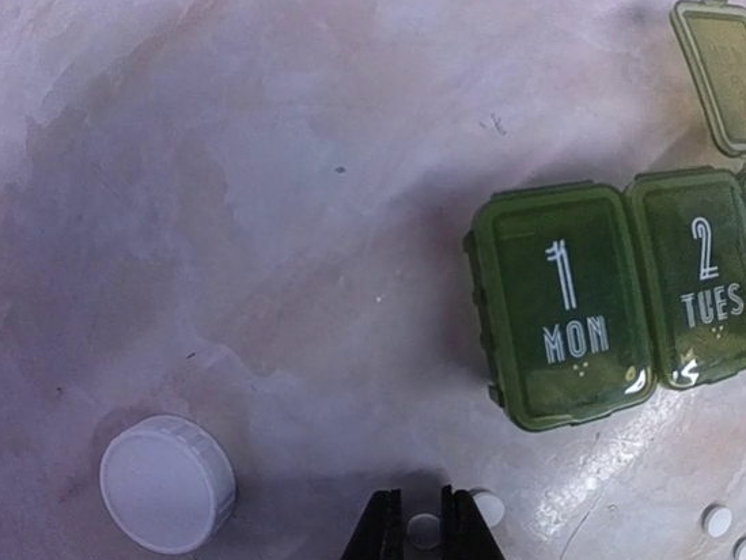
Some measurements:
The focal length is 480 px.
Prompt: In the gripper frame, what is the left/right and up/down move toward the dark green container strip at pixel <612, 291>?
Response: 3.2cm right / 5.0cm up

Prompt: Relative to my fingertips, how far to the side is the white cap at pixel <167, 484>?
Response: 5.2cm left

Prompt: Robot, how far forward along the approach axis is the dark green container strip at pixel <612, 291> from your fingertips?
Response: Approx. 0.6cm

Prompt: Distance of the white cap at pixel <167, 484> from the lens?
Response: Approx. 8.2cm

